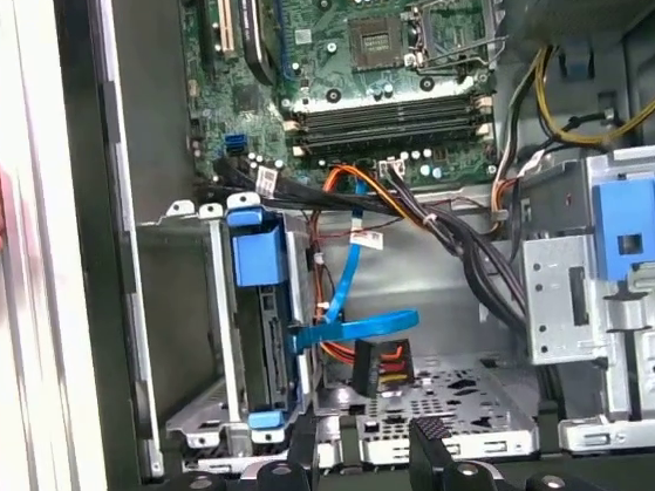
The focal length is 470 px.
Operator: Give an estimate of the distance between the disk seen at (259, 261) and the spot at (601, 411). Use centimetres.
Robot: 18.7
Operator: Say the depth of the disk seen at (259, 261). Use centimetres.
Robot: 24.2
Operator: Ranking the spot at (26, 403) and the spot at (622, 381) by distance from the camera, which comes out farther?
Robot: spot at (26, 403)
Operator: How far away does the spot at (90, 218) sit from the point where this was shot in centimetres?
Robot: 23.3
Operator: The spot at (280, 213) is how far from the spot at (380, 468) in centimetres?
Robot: 13.9
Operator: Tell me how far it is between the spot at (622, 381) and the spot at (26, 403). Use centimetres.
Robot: 47.7
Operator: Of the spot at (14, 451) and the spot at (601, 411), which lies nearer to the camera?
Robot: spot at (601, 411)
